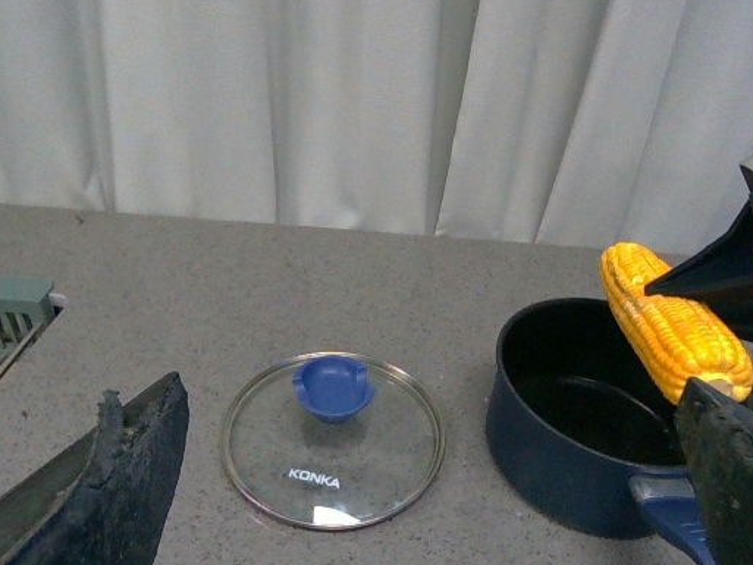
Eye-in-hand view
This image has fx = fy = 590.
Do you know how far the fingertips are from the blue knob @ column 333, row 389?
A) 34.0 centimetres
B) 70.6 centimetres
A)
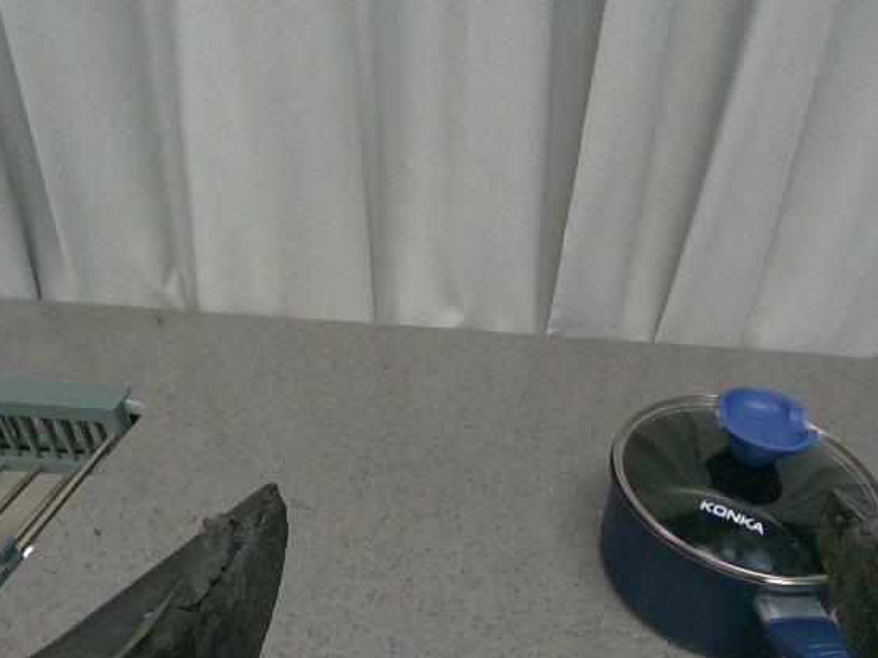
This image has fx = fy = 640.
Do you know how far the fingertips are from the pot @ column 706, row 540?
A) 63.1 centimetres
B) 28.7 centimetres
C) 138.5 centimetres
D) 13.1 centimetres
B)
